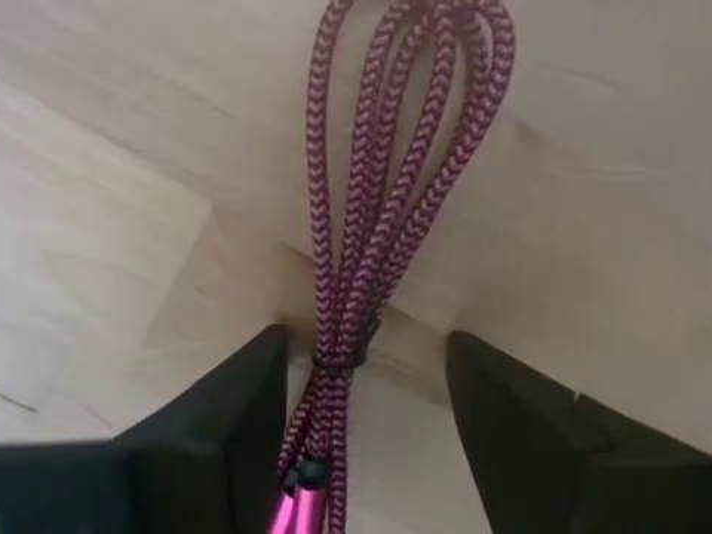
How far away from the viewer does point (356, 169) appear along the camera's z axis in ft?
0.292

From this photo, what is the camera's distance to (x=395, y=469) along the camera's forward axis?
10.8 cm

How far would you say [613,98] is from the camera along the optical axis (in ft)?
0.296

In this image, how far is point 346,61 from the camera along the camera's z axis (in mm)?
88

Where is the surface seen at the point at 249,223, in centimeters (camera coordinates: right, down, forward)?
(-2.1, -0.9, 9.6)

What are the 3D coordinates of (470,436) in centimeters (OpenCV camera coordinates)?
(2.0, 3.0, 8.6)

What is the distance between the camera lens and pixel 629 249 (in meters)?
0.096

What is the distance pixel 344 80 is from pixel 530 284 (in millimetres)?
54

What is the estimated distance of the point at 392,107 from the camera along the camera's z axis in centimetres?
8.7

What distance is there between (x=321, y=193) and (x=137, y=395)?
0.062m

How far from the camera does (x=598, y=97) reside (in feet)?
0.296

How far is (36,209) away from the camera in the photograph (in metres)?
0.096

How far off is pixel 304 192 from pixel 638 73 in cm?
6.5

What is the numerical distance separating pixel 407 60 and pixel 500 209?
33 millimetres

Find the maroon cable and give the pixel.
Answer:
[374, 178]
